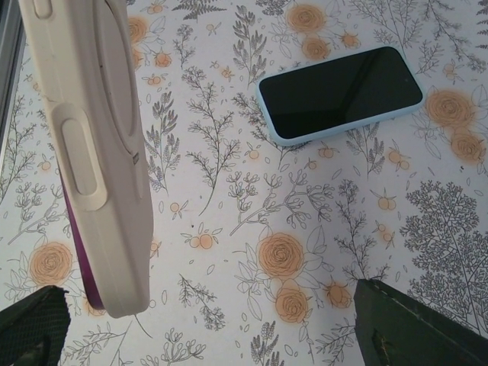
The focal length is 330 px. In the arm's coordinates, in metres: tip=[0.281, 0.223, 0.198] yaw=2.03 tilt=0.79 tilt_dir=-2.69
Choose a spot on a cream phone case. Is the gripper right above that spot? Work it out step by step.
Cream phone case: at (75, 28)
Spot straight below the gripper: (213, 302)
Gap right in the picture ≈ -0.031 m
Gap up in the picture ≈ 0.058 m
Picture right, in the arm's axes = (cos(yaw), sin(yaw)) = (cos(2.03), sin(2.03)) = (-0.443, 0.896)
Picture up, in the arm's axes = (-sin(yaw), cos(yaw)) = (-0.896, -0.443)
Move = gap right × picture right + gap up × picture up = -0.031 × (-0.443, 0.896) + 0.058 × (-0.896, -0.443) = (-0.038, -0.053) m
Goal = tip + move = (0.281, 0.223) + (-0.038, -0.053) = (0.243, 0.170) m
Distance to move = √((-0.038)² + (-0.053)²) = 0.065 m
Lined up (within 0.02 m)? 0.065 ≥ 0.02, so no
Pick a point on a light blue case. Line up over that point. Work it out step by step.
Light blue case: at (282, 141)
Spot straight below the gripper: (213, 302)
Gap right in the picture ≈ 0.064 m
Gap up in the picture ≈ 0.141 m
Picture right, in the arm's axes = (cos(yaw), sin(yaw)) = (cos(2.03), sin(2.03)) = (-0.443, 0.896)
Picture up, in the arm's axes = (-sin(yaw), cos(yaw)) = (-0.896, -0.443)
Move = gap right × picture right + gap up × picture up = 0.064 × (-0.443, 0.896) + 0.141 × (-0.896, -0.443) = (-0.155, -0.005) m
Goal = tip + move = (0.281, 0.223) + (-0.155, -0.005) = (0.126, 0.218) m
Distance to move = √((-0.155)² + (-0.005)²) = 0.155 m
Lined up already (within 0.02 m)? 0.155 ≥ 0.02, so no
